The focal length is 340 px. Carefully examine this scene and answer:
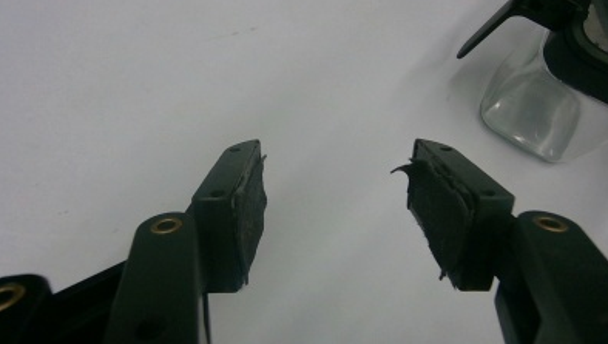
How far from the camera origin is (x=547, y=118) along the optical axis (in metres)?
0.25

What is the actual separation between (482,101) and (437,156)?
0.19 meters

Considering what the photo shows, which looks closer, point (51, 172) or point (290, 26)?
point (51, 172)

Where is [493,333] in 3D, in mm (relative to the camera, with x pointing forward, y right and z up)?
(195, 112, -96)

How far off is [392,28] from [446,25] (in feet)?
0.16

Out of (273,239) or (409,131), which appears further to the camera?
(409,131)

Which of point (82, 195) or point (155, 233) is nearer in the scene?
point (155, 233)

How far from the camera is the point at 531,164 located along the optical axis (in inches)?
9.27

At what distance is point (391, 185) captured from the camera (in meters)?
0.22

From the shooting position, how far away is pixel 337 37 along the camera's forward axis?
0.26 m

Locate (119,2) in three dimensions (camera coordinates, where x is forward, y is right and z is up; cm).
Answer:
(25.4, -13.8, 12.8)

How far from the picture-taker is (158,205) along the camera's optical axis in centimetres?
20.5

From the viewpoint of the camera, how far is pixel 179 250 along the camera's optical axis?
6.7 centimetres

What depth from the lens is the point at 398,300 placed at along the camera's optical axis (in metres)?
0.20

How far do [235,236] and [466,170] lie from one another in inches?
2.39

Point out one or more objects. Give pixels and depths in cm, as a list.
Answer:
- container (530, 102): 25.1 cm

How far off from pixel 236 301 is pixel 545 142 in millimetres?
242

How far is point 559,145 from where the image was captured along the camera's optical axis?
24.1cm
